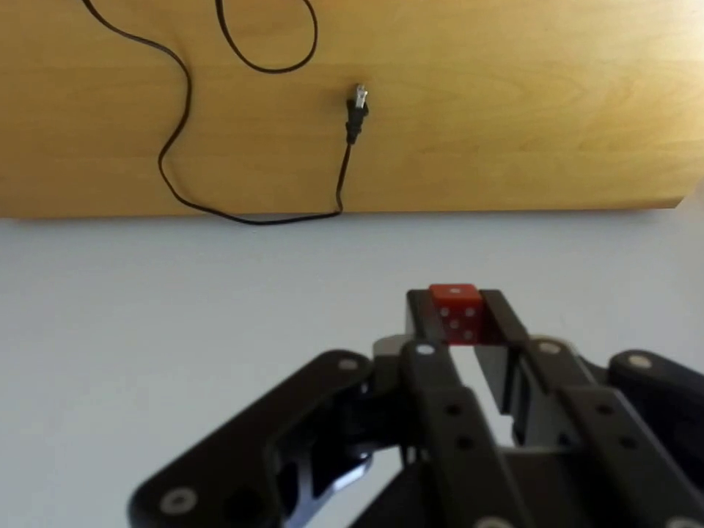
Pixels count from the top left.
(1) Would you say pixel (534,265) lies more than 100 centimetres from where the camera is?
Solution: nope
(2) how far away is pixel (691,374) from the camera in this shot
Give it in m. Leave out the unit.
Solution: 0.114
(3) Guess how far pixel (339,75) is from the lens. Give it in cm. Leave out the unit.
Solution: 46.3
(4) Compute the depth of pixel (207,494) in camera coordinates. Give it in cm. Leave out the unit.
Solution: 8.3
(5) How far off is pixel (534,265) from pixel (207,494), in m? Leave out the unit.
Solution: 0.589
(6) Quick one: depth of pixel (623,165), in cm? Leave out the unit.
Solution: 57.1
